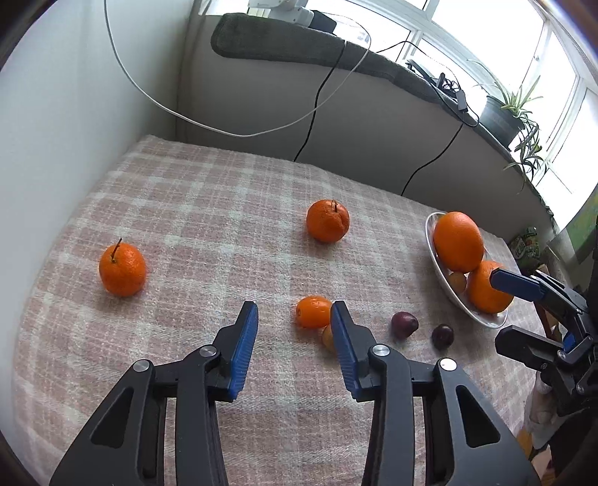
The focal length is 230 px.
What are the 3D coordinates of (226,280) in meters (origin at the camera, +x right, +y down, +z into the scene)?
(-0.051, 0.024, 0.165)

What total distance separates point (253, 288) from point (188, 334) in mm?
60

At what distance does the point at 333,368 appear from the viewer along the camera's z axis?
0.144 m

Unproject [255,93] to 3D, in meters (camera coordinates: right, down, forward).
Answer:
(-0.067, -0.265, 0.323)

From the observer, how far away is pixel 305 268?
0.638ft

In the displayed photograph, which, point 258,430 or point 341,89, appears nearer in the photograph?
point 258,430

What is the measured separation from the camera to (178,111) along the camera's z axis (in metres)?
0.344

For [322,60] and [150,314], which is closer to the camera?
[150,314]

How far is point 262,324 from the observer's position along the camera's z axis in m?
0.152

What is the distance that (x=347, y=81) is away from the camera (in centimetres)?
30.2

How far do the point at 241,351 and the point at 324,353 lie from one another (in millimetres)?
90

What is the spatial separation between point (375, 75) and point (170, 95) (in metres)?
0.353

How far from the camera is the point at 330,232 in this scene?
205 mm

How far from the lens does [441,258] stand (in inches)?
9.13

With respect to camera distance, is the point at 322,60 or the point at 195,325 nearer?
the point at 195,325

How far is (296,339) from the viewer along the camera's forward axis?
15.3 centimetres

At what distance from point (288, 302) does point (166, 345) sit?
0.094m
